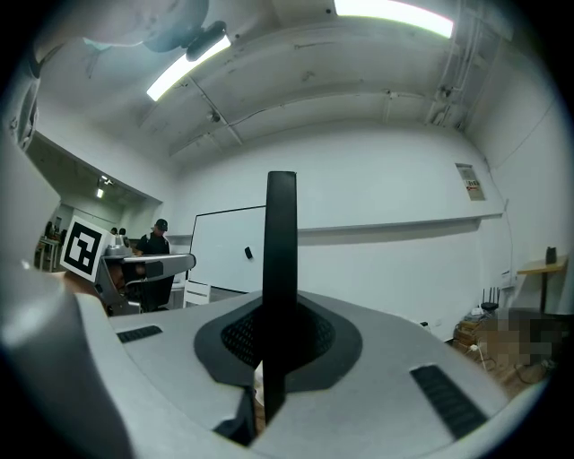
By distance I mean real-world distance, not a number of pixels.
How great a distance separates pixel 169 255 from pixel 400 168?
1652mm

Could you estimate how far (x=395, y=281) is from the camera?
96.2 cm

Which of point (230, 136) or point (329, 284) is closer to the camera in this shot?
point (329, 284)

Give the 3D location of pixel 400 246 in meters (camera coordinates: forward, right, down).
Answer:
(1.019, 1.054, 0.183)

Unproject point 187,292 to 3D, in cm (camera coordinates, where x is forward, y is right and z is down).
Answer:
(124.9, -110.9, 75.6)

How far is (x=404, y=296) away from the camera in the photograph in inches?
35.56

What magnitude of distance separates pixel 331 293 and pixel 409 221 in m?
0.919

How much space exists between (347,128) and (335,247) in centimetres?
134.9

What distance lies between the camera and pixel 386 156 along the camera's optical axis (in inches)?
42.75

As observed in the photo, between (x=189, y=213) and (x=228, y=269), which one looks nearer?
(x=228, y=269)

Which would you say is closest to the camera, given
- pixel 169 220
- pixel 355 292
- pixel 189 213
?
pixel 355 292

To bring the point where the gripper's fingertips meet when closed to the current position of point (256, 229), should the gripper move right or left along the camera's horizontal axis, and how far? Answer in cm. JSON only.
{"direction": "left", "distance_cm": 23.6}

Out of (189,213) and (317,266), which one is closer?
(317,266)

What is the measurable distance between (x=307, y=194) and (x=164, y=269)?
1.179 meters

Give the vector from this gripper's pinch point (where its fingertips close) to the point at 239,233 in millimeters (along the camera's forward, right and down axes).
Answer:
(1070, -403, 13)

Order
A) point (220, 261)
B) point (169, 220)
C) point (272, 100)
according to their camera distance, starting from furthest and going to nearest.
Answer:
point (169, 220) → point (272, 100) → point (220, 261)

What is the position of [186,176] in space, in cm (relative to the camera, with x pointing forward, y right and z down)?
(208.4, -181.3, -92.2)

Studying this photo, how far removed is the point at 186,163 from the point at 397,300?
392.9 centimetres

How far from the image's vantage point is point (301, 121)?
1.546m

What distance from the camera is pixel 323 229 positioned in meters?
1.163

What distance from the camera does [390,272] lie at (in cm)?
99.5

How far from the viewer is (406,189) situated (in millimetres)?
965

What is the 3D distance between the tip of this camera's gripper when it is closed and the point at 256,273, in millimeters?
1002

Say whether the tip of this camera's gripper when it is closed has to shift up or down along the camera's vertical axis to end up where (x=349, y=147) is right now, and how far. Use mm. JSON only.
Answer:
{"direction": "up", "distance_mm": 874}

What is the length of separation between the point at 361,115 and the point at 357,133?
0.393 metres

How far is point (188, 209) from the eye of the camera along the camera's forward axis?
1.792 metres

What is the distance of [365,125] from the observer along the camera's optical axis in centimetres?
122.5
